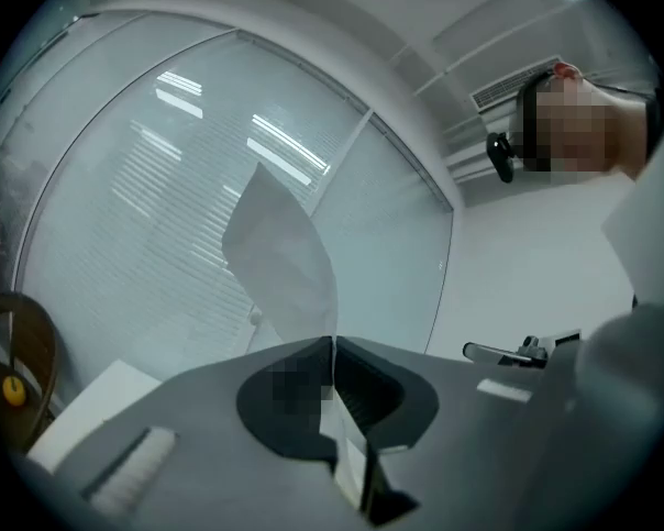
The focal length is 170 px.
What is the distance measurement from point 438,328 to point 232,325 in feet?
3.924

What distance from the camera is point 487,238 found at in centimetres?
105.6

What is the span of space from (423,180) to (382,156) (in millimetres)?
431

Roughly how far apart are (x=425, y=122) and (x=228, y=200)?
1844 mm

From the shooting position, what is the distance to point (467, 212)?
4.242 feet

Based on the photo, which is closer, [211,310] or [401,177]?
[211,310]

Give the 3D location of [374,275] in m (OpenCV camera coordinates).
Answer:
(0.197, 0.047, 0.757)

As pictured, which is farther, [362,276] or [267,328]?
[362,276]

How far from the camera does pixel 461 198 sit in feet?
4.284

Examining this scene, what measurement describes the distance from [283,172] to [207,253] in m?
0.389

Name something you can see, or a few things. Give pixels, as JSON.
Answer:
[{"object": "sheet", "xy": [281, 258]}]

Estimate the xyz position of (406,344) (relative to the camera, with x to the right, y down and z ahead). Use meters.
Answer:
(0.423, 0.459, 0.858)

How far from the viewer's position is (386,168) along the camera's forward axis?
2.753ft

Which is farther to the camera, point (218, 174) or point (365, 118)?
point (365, 118)

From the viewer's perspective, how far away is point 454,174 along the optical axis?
1238 millimetres

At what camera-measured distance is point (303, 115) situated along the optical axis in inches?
23.39

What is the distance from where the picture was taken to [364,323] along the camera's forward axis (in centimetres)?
72.1

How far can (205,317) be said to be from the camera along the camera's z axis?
0.430m
